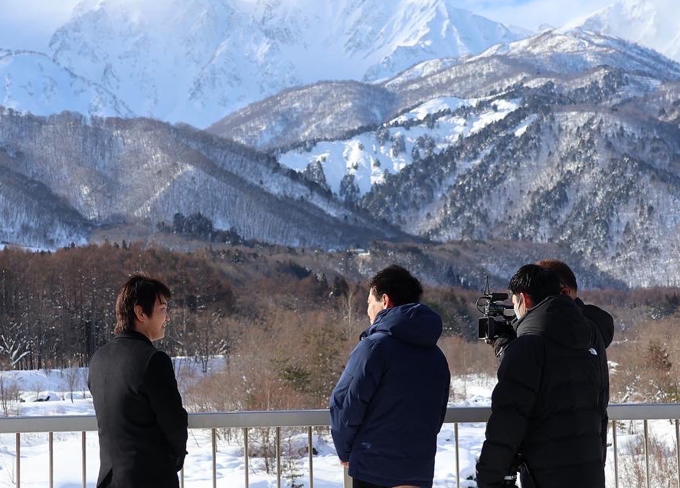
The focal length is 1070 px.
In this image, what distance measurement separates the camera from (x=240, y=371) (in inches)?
1849

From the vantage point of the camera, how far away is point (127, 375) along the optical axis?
4.89 meters

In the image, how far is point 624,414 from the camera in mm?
6306

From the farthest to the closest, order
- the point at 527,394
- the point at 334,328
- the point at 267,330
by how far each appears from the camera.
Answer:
the point at 267,330 → the point at 334,328 → the point at 527,394

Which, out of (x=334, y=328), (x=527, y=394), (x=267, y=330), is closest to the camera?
(x=527, y=394)

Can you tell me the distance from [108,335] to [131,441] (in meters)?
74.2

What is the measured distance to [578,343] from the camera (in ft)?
16.3

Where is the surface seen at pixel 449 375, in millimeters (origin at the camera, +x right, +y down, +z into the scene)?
(523, 633, 5138)

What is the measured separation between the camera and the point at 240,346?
57.8m

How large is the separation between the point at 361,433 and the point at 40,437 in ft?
104

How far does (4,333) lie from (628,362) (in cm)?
4673

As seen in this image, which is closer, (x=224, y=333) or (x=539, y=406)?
(x=539, y=406)

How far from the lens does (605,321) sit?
5767 mm

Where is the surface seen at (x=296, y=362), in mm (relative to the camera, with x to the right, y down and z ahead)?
(-1795, 4940, 44419)

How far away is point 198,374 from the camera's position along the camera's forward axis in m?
59.4

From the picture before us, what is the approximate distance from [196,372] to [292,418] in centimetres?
5444

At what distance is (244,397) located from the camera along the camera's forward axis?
43.7 metres

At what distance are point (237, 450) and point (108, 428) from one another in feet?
93.5

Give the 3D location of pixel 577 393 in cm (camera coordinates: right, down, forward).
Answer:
(110, 70, 500)

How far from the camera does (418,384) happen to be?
518 centimetres

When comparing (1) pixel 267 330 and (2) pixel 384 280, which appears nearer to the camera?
(2) pixel 384 280

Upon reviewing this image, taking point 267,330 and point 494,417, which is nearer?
point 494,417

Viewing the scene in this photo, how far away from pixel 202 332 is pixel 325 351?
1099 inches
